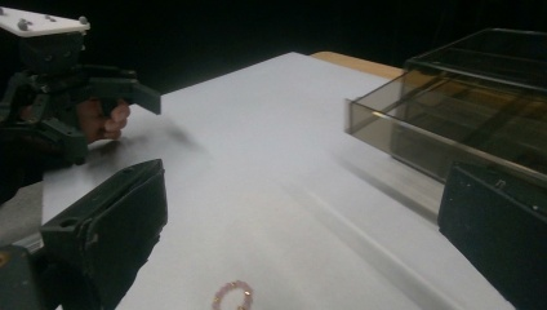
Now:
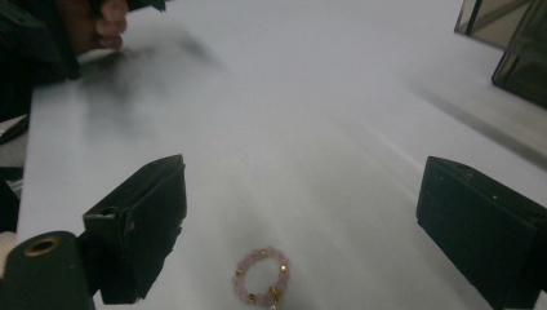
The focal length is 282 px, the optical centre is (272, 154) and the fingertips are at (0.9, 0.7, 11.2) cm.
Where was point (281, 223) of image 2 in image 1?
[246, 264]
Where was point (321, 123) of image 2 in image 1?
[275, 190]
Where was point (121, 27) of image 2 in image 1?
[123, 124]
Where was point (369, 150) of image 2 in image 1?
[310, 209]
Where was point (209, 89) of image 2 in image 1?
[192, 168]
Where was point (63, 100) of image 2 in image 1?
[72, 182]
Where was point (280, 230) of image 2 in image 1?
[245, 269]
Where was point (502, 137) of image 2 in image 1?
[395, 193]
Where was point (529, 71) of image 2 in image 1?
[411, 148]
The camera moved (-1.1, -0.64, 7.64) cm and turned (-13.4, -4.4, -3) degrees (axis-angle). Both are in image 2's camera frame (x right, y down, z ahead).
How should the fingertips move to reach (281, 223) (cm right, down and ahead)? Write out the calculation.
Match in image 1: (246, 264)
Lens distortion: small
With the camera's turn undone = (246, 264) rotated by (13.4, 4.4, 3) degrees = (265, 192)
Shift in y = 192 - 223 = -31 px
Pixels from centre = 192 - 154 = 38 px
Depth = (focal length * move down - pixels from centre * move ahead) / shift = (282 * (-0.64) - 38 * 7.64) / (-31) = (-180.48 - 290.32) / (-31) = -470.8 / (-31) = 15.2 cm
Right of the camera = (x - centre x) * depth / focal length = (281 - 272) * 15.2 / 282 = 0.5 cm
Down from the camera = (y - centre y) * depth / focal length = (223 - 154) * 15.2 / 282 = 3.7 cm
From the fingertips = (right, down, depth) - fingertips = (0.5, 3.7, 15.2) - (0.9, 0.7, 11.2) = (-0.4, 3.0, 4.0) cm
Would the fingertips close on that exact spot? no
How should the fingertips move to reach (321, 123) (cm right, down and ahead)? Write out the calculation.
Match in image 1: (275, 190)
Lens distortion: small
With the camera's turn undone = (275, 190) rotated by (13.4, 4.4, 3) degrees = (297, 124)
Shift in x = 297 - 321 = -24 px
Pixels from centre = 297 - 272 = 25 px
Depth = (focal length * move right - pixels from centre * move ahead) / shift = (282 * (-1.1) - 25 * 7.64) / (-24) = (-310.2 - 191) / (-24) = -501.2 / (-24) = 20.9 cm
Right of the camera = (x - centre x) * depth / focal length = (321 - 272) * 20.9 / 282 = 3.6 cm
Down from the camera = (y - centre y) * depth / focal length = (123 - 154) * 20.9 / 282 = -2.3 cm
From the fingertips = (right, down, depth) - fingertips = (3.6, -2.3, 20.9) - (0.9, 0.7, 11.2) = (2.7, -3.0, 9.7) cm
Would the fingertips close on that exact spot? no
